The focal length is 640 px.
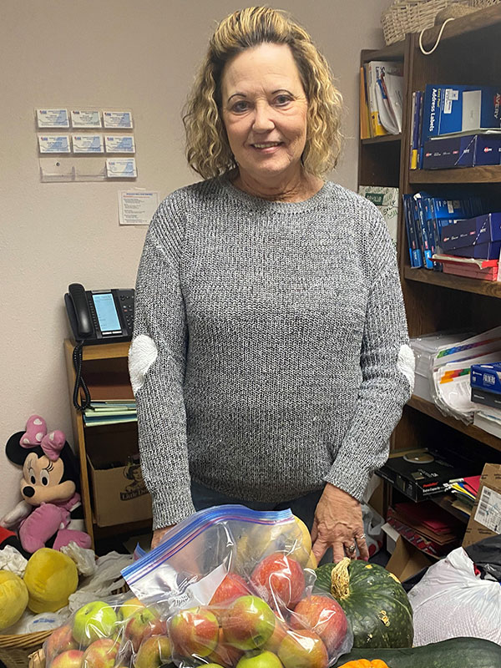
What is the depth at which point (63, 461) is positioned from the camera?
2432 millimetres

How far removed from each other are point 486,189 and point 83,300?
149cm

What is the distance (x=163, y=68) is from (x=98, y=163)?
430mm

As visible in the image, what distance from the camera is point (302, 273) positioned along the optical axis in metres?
1.20

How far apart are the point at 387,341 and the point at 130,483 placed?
1410mm

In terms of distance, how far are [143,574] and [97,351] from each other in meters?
1.59

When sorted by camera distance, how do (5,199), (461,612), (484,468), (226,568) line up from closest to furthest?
(226,568) → (461,612) → (484,468) → (5,199)

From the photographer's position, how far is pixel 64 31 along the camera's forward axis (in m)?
2.27

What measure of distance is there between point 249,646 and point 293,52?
0.99 metres

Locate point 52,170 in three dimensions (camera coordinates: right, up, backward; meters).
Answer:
(-0.72, 0.59, -2.34)

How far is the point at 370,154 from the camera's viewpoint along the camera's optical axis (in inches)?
106

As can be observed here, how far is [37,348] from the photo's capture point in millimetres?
2447

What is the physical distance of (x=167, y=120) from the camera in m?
2.46

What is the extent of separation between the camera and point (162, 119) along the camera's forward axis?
245cm

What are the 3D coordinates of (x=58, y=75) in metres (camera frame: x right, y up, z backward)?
(-0.68, 0.92, -2.29)

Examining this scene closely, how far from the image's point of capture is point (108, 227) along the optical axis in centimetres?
245

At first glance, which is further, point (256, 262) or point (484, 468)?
point (484, 468)

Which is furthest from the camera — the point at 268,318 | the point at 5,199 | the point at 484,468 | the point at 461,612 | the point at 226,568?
the point at 5,199

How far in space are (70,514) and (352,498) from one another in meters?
1.57

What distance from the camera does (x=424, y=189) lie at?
2.29m

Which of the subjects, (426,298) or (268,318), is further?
(426,298)

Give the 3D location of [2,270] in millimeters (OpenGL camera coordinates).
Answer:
(-904, 230, -2352)
